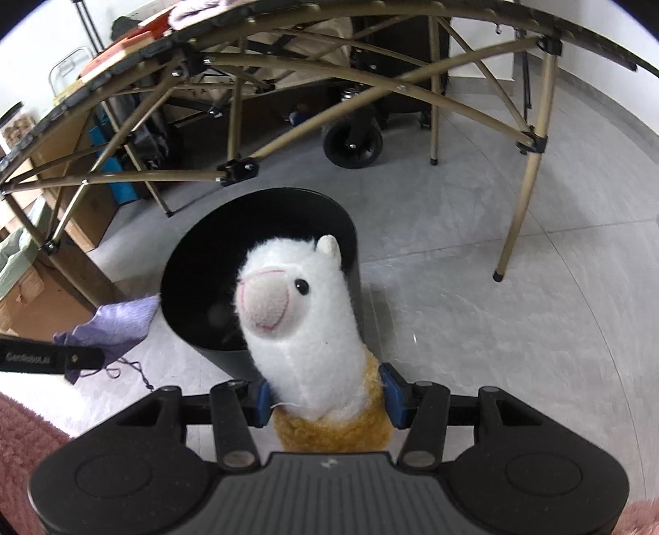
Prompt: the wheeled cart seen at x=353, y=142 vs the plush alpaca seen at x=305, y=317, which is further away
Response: the wheeled cart

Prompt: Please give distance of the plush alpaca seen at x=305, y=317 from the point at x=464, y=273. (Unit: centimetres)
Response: 55.2cm

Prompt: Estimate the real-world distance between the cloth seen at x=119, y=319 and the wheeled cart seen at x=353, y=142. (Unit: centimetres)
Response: 71.0cm

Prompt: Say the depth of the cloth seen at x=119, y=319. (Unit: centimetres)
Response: 24.2cm

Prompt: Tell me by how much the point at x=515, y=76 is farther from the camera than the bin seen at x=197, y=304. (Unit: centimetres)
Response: 69.8cm

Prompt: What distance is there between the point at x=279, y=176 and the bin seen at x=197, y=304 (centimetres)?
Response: 61.8cm

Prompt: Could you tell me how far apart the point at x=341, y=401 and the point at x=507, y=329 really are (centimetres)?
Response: 50.1cm

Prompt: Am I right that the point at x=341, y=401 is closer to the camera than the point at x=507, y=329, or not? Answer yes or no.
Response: yes

